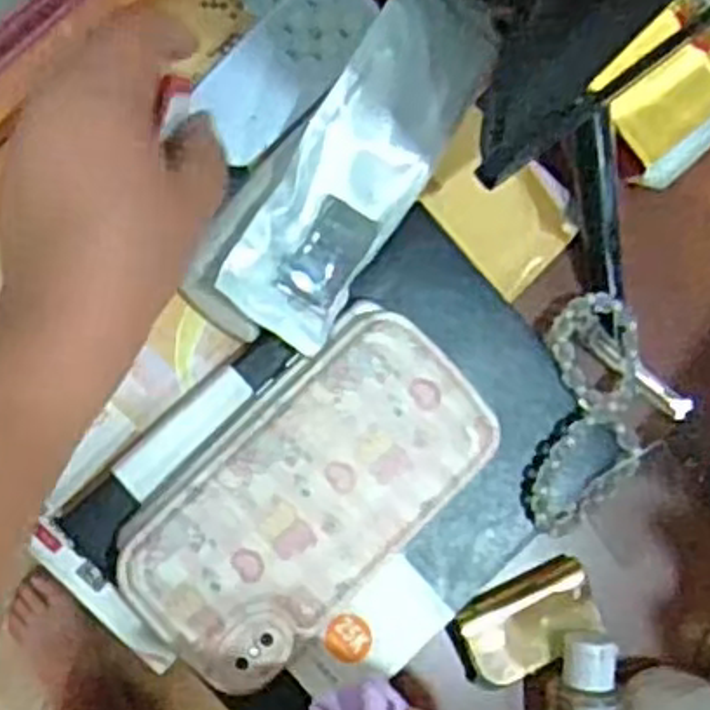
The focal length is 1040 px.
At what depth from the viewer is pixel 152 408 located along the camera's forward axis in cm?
44.7

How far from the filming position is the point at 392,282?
0.459m

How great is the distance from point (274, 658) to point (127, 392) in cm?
12.9

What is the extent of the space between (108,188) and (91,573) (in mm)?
177

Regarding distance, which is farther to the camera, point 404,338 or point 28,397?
point 404,338

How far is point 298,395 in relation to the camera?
0.425 m

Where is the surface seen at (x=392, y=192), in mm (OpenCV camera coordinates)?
(15, -68, 441)

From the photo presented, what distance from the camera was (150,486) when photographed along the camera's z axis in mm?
430

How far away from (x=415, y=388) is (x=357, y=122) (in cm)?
11.3

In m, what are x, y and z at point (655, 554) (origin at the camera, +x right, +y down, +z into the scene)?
(0.139, 0.093, 0.488)

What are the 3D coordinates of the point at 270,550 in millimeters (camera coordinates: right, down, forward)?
(-34, 80, 419)

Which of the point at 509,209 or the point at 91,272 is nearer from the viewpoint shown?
the point at 91,272

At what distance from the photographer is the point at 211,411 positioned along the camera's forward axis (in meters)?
0.441

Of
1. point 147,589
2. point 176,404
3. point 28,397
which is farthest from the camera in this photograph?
point 176,404

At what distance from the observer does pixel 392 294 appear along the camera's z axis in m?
0.461

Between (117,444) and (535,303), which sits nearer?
(117,444)

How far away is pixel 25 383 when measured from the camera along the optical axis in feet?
1.040

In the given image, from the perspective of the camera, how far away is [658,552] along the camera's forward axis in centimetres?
48.8

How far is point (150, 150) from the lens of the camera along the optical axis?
36.0cm

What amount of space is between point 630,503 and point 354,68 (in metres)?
0.234

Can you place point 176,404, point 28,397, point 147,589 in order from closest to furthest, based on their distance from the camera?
point 28,397, point 147,589, point 176,404

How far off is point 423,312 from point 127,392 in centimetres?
13.5

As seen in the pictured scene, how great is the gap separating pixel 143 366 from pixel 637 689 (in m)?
0.261
